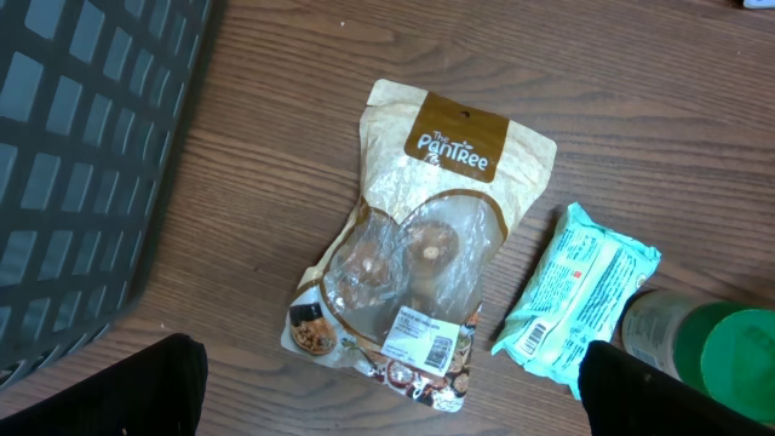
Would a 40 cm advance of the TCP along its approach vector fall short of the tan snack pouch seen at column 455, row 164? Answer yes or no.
no
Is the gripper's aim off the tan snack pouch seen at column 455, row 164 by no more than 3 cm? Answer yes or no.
no
